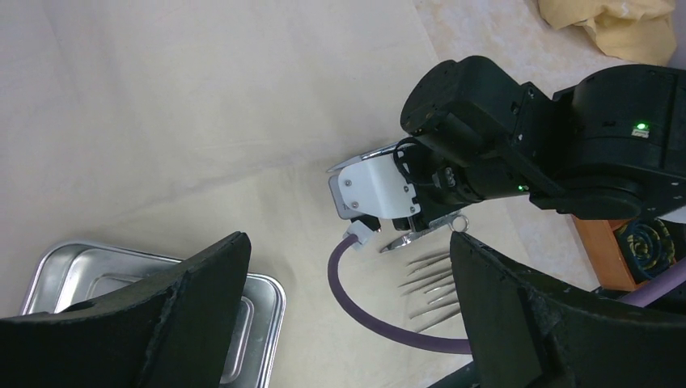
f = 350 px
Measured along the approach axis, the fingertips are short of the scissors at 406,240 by 17.0 centimetres.
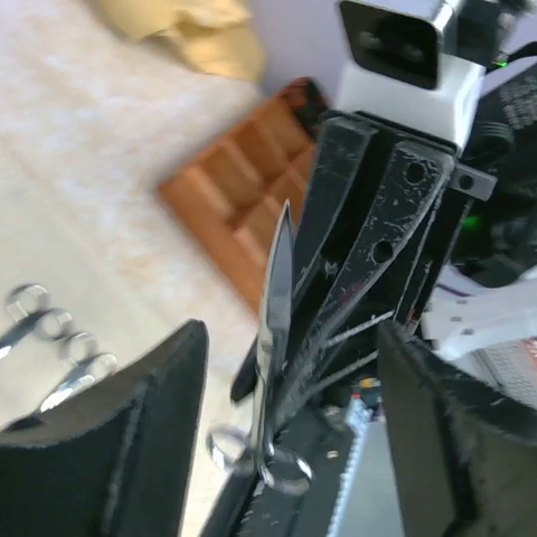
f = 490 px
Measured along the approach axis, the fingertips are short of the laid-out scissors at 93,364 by 12.0 centimetres.
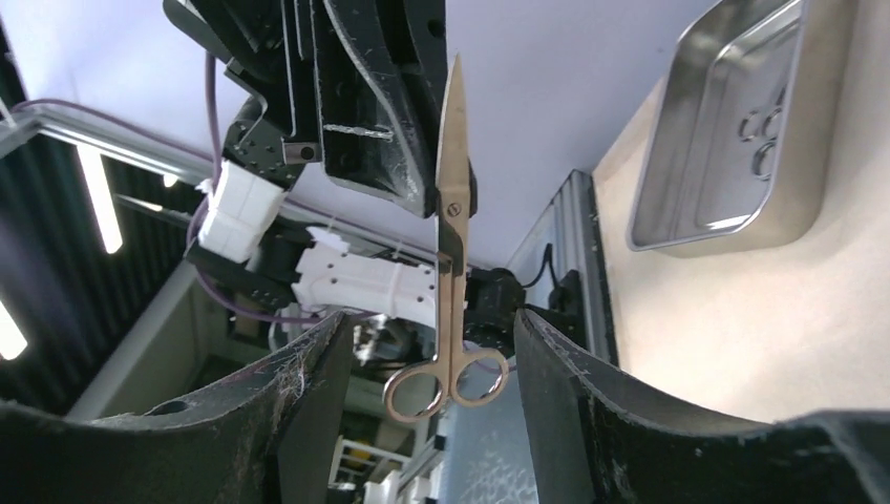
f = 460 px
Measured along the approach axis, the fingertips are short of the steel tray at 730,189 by 20.3 centimetres.
